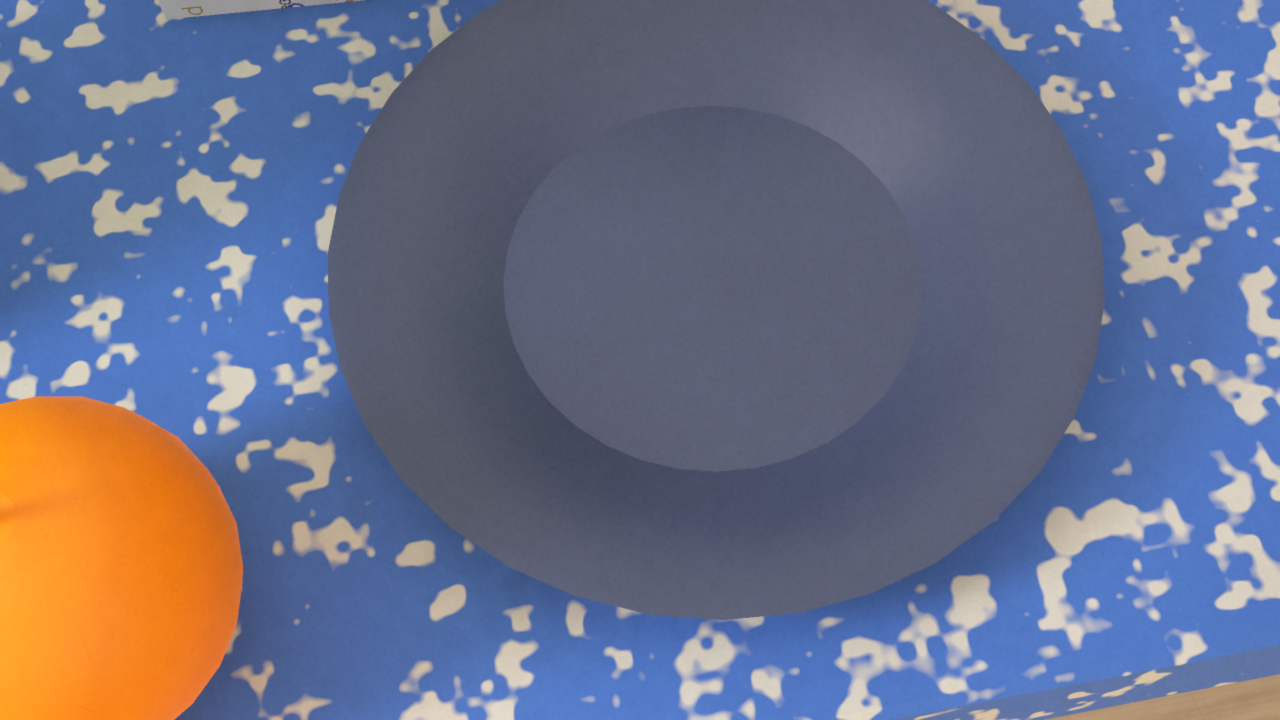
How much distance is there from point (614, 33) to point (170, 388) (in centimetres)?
11.8

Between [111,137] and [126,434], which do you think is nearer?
[126,434]

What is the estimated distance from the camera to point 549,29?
341 millimetres

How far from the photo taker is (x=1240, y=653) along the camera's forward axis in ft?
0.966

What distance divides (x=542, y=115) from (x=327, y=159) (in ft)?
0.156

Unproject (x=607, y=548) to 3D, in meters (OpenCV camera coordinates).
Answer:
(-0.006, 0.034, 0.289)

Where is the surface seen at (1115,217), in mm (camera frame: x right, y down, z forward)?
(99, -30, 333)

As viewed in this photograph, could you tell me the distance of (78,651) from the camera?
24.5cm

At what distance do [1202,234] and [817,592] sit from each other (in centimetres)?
11.9

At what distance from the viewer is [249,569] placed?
0.993 feet

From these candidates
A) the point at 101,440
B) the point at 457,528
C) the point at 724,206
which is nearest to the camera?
the point at 101,440

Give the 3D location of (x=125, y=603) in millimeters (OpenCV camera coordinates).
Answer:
(-80, 38, 249)

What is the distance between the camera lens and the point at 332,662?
29.4cm

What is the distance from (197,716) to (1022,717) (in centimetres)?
15.5

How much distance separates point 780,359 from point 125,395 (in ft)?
0.428

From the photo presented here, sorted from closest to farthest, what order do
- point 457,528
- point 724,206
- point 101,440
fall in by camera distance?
point 101,440 → point 457,528 → point 724,206

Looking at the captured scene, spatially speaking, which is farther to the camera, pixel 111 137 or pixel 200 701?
pixel 111 137

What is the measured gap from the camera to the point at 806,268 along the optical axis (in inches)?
12.79

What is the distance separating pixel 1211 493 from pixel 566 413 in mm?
124

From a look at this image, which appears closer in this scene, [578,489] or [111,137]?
[578,489]

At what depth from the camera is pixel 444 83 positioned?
0.333 metres

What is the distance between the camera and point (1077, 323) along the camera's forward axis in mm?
304

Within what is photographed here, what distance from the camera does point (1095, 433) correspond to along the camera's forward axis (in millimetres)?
312
